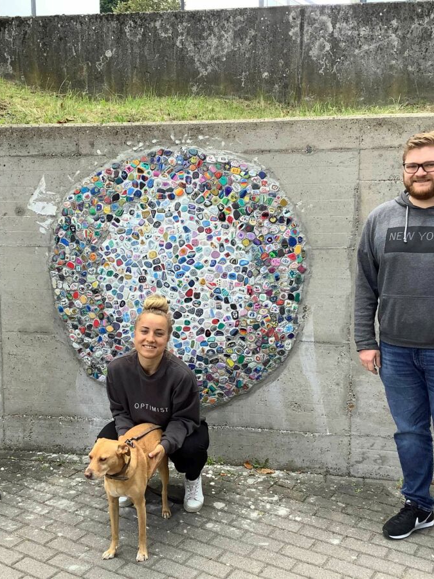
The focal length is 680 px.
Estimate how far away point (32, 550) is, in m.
3.496
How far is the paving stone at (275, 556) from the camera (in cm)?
339.6
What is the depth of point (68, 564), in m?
3.352
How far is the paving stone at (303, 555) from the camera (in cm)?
343.2
